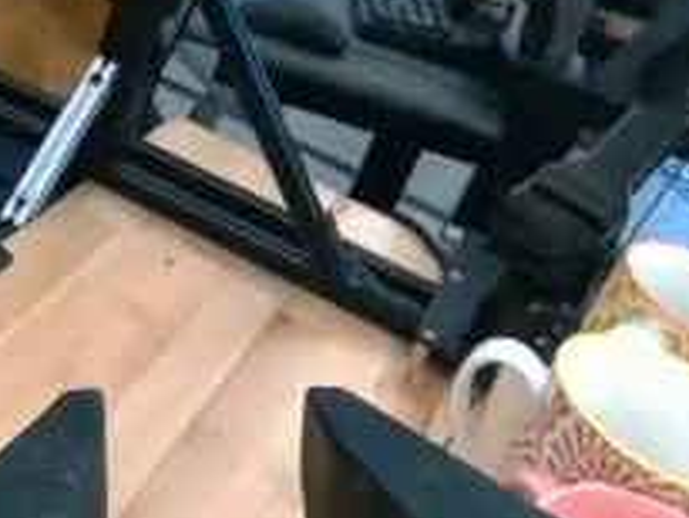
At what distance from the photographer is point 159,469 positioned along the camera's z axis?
2.166ft

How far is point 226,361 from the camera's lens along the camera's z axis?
0.770 meters

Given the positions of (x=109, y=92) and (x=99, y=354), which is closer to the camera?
(x=99, y=354)

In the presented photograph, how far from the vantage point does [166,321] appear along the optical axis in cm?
78.2

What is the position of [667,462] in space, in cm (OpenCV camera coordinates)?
(10.8, 7.0, 40.9)

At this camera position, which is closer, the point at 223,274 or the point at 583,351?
the point at 583,351

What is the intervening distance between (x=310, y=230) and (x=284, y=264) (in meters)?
0.036

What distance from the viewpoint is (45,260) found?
0.780 meters

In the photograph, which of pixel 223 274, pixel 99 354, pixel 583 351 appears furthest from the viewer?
pixel 223 274

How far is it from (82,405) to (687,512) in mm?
346

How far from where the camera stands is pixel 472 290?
89.0 cm

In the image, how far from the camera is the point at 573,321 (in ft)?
2.853

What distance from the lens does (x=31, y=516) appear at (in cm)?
7.4

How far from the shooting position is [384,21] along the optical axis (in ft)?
4.070

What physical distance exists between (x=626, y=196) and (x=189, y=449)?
352 mm

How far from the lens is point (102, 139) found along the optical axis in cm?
88.6

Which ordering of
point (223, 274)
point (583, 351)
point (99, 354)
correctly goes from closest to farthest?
point (583, 351) < point (99, 354) < point (223, 274)

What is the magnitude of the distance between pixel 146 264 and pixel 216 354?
10.3 cm

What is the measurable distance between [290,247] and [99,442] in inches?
32.15

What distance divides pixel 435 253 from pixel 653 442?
591 millimetres

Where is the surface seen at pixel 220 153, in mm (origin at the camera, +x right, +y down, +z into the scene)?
(-116, -98, 1010)

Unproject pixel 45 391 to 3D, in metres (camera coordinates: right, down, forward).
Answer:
(-0.188, 0.084, 0.672)

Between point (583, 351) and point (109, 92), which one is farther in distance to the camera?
point (109, 92)
